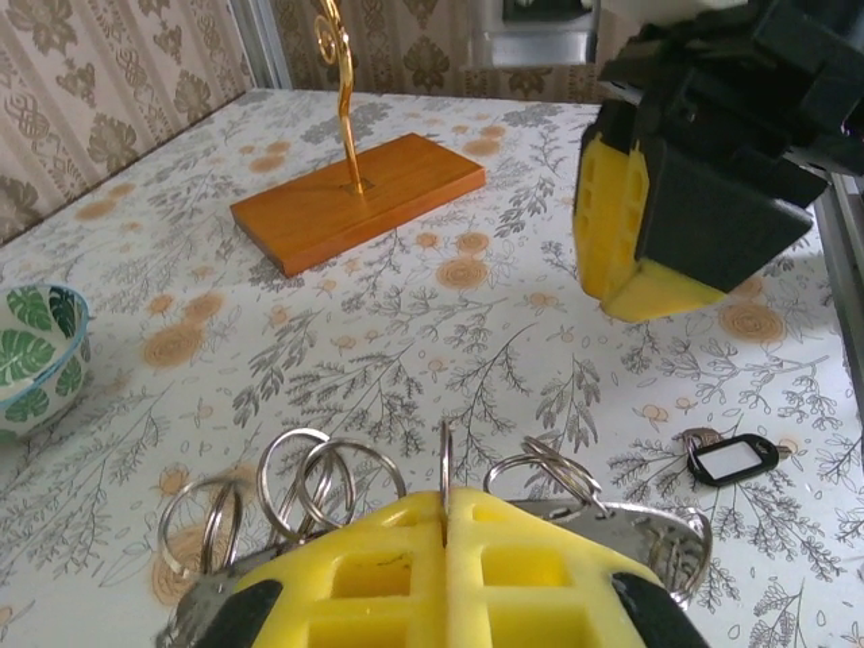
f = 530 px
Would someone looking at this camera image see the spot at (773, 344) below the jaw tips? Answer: No.
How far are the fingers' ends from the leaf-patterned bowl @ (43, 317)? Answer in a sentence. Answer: The straight-line distance between the gripper tips and the leaf-patterned bowl is 0.381 m.
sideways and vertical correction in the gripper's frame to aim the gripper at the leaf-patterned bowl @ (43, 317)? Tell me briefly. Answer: Go 0.273 m left and 0.080 m down.
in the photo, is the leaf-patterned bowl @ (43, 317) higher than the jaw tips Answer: Yes.
